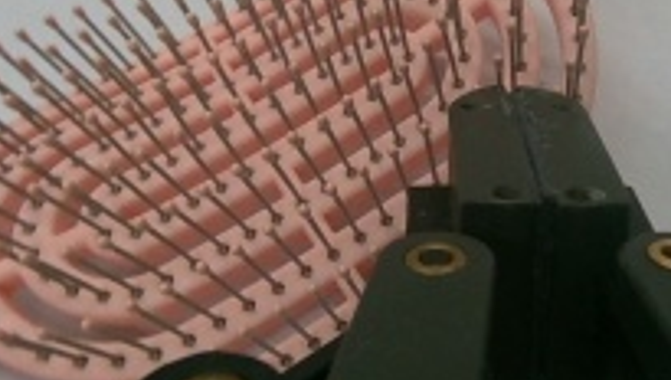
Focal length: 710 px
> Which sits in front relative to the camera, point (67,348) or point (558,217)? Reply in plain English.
Going with point (558,217).
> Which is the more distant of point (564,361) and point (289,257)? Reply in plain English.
Point (289,257) lies farther out.
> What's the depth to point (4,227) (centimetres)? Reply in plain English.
Somewhere near 14.4 cm.
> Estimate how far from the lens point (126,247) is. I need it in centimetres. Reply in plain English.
It's 13.7 cm away.
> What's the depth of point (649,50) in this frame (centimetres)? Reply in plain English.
I'd say 12.7 cm.
